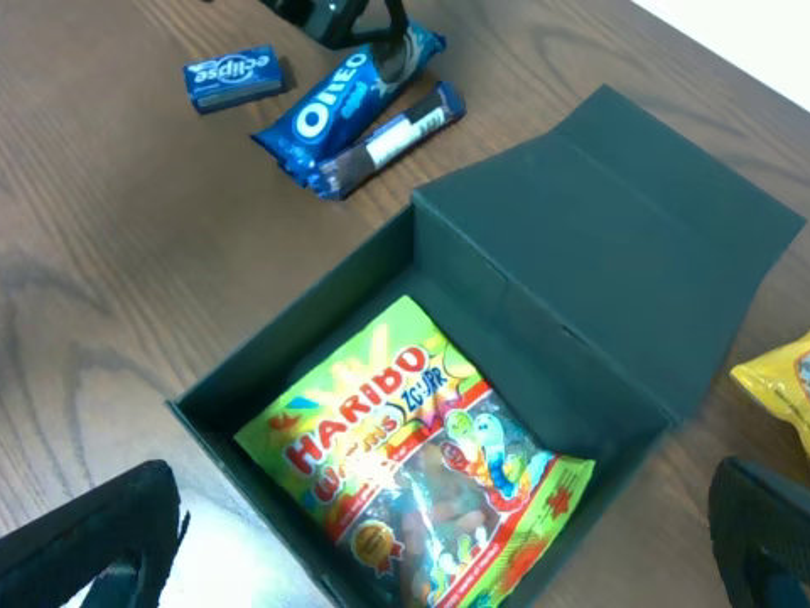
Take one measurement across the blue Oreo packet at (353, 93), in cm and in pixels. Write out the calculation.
Real size ≈ 4.5 cm
Edges: (334, 73), (375, 118)
Size in pixels = √((375 − 334)² + (118 − 73)²) = 61 px
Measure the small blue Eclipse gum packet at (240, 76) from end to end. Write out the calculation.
Real size ≈ 7.5 cm
Edges: (188, 90), (280, 67)
Size in pixels = √((280 − 188)² + (90 − 67)²) = 95 px
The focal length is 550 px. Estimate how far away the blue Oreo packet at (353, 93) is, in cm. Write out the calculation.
Distance from the camera = focal length × real size ÷ size in pixels = 550 × 4.5 ÷ 61 = 40.6 cm
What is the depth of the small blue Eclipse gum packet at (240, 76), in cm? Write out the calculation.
Distance from the camera = focal length × real size ÷ size in pixels = 550 × 7.5 ÷ 95 = 43.4 cm
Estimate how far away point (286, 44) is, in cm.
49.1
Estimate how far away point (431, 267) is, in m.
0.383
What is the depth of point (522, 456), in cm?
33.6
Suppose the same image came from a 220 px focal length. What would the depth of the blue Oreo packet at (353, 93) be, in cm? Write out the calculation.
Distance from the camera = focal length × real size ÷ size in pixels = 220 × 4.5 ÷ 61 = 16.2 cm
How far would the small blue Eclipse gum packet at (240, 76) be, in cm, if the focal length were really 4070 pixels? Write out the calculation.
Distance from the camera = focal length × real size ÷ size in pixels = 4070 × 7.5 ÷ 95 = 321.3 cm
